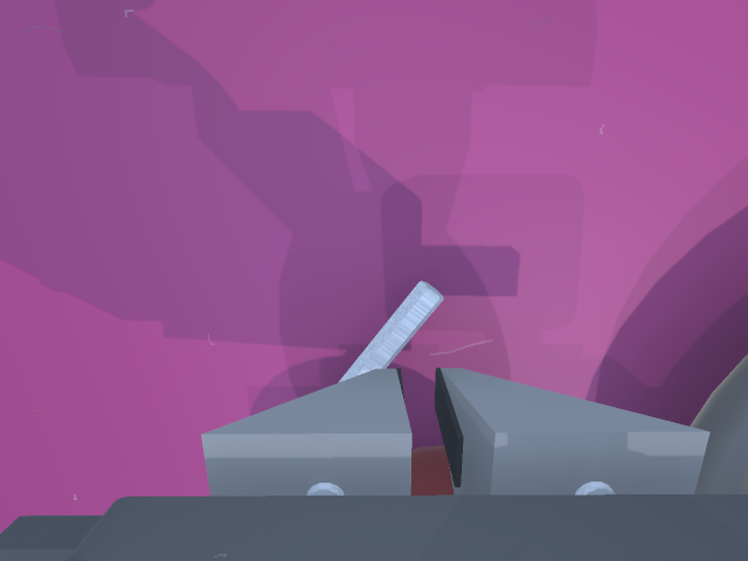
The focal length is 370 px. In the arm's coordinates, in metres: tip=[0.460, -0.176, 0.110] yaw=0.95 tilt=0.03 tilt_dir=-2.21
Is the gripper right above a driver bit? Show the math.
Driver bit: pixel (397, 330)
Spot straight below the gripper: (413, 355)
Offset right in the image ≈ -0.005 m
Offset up in the image ≈ 0.012 m
Image right, in the arm's axes = (cos(yaw), sin(yaw)) = (cos(0.95), sin(0.95)) = (0.582, 0.813)
Image up, in the arm's axes = (-sin(yaw), cos(yaw)) = (-0.813, 0.582)
Move = offset right · image right + offset up · image up = -0.005 · (0.582, 0.813) + 0.012 · (-0.813, 0.582) = (-0.013, 0.003) m
New position = tip + move = (0.460, -0.176) + (-0.013, 0.003) = (0.447, -0.173) m
Length of the move = √((-0.013)² + 0.003²) = 0.013 m
Lined up (within 0.02 m)? 0.013 < 0.02, so yes
